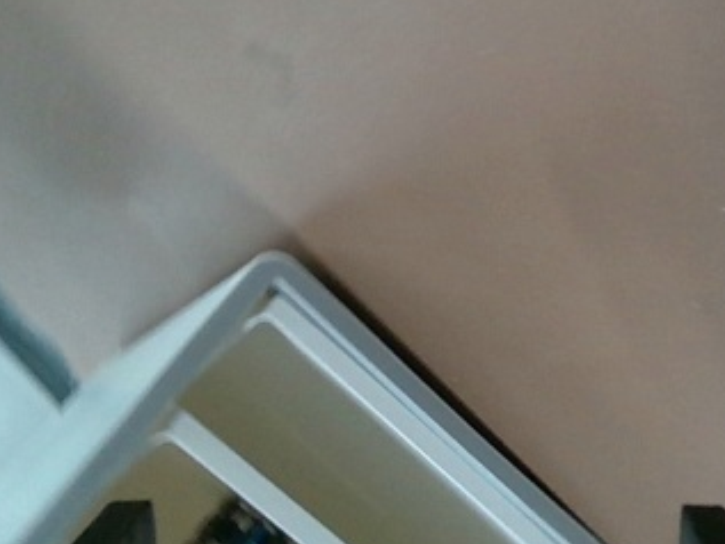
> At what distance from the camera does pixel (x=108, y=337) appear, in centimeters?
70.8 cm.
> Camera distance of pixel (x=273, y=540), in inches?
17.1 in.
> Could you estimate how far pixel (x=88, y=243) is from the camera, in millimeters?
580 mm.
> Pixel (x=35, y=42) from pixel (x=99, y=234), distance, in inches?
6.2 in.
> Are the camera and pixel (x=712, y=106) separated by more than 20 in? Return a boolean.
False
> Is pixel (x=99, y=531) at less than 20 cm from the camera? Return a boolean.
True
